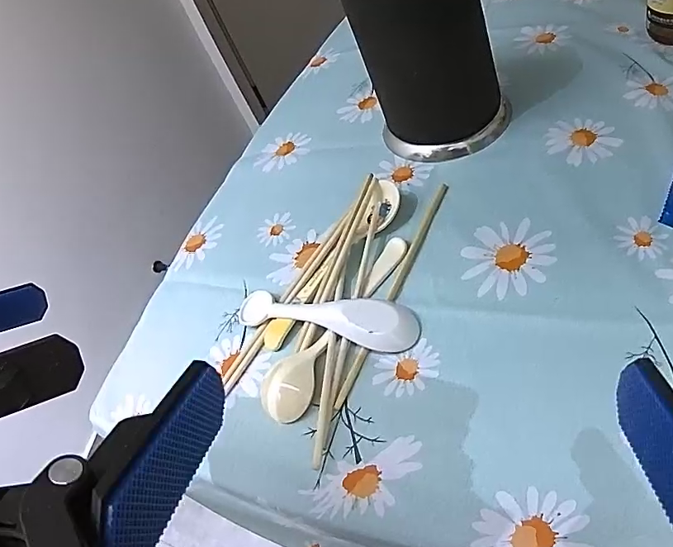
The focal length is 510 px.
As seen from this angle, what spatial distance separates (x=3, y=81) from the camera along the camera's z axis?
1.13 meters

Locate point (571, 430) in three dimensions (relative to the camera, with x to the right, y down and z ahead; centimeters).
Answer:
(12.3, 8.7, 24.3)

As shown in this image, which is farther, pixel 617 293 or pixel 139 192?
pixel 139 192

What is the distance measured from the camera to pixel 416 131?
410mm

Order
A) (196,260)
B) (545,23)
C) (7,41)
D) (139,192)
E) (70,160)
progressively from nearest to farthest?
(196,260), (545,23), (7,41), (70,160), (139,192)

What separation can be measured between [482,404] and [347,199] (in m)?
0.22

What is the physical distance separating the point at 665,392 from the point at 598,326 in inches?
8.12

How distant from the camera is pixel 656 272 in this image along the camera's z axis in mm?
274

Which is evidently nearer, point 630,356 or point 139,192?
point 630,356

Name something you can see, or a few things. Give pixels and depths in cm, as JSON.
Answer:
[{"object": "black utensil holder", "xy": [424, 45], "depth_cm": 34.2}, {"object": "cream spoon", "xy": [291, 387], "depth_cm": 31.8}, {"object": "white spoon", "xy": [341, 317], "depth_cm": 32.4}, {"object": "daisy-print table", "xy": [506, 342], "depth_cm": 29.2}]

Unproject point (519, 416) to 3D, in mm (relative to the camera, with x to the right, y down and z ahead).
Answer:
(99, 81, 261)

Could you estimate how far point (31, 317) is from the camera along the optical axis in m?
0.22

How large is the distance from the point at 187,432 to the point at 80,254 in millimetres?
1565

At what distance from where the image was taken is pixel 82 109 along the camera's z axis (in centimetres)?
139.0

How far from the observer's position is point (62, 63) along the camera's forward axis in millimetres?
1291

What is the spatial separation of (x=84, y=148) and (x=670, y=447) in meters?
1.65

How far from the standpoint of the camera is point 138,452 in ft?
0.28

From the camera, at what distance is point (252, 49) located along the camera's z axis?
5.779 feet
